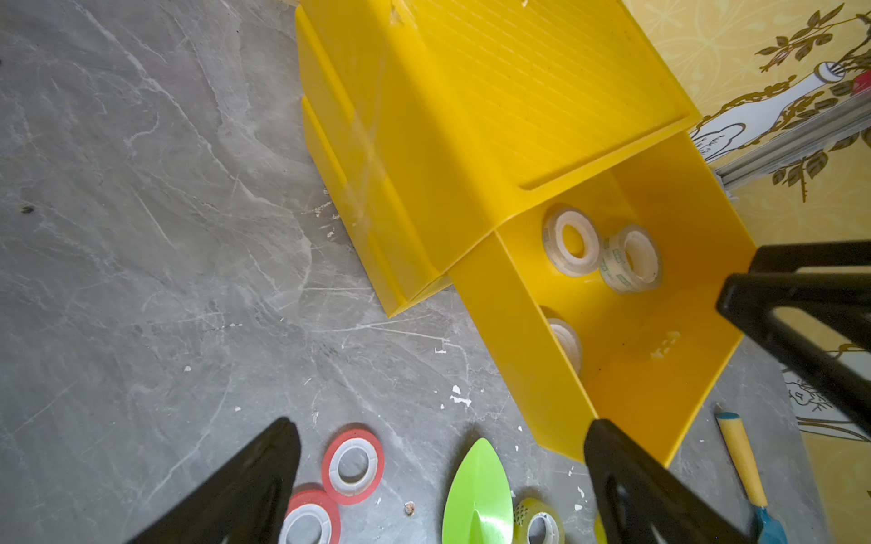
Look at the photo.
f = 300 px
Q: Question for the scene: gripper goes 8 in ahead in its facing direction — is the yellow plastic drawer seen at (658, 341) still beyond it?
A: no
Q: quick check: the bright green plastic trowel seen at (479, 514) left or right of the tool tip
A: Right, that's it.
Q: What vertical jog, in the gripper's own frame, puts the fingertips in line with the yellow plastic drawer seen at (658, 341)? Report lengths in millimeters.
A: You'd move 43 mm down.
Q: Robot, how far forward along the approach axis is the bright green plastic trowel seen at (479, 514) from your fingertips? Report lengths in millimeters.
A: 93 mm along the approach axis.
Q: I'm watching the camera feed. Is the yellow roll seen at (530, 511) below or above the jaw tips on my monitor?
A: In the image, the yellow roll seen at (530, 511) is below the jaw tips.
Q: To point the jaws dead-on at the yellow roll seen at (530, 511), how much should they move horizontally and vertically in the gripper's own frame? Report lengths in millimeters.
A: The gripper should go 89 mm right and 238 mm down.
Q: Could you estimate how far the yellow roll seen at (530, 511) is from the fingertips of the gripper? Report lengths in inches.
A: The gap is 10.7 in.
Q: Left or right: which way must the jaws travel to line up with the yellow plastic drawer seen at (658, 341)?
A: The yellow plastic drawer seen at (658, 341)? right.
